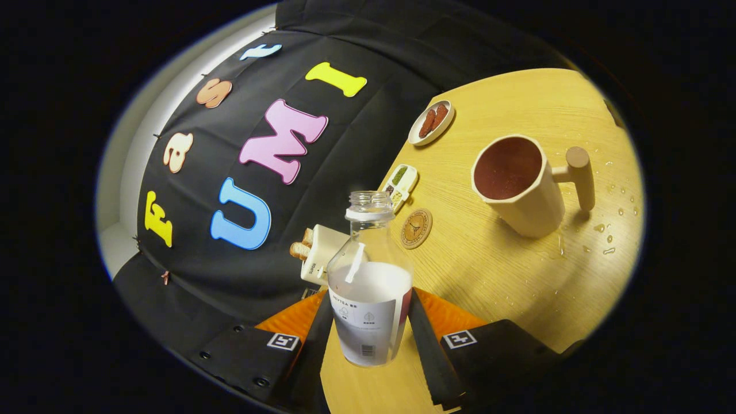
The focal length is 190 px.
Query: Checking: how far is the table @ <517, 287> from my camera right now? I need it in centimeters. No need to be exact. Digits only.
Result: 15
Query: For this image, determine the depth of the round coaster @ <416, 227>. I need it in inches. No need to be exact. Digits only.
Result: 14
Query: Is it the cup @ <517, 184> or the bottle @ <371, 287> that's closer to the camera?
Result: bottle
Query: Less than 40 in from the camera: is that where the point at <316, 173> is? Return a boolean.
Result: True
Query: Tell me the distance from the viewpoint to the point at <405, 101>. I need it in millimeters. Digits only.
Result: 751
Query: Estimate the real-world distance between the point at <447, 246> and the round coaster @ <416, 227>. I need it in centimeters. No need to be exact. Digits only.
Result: 9
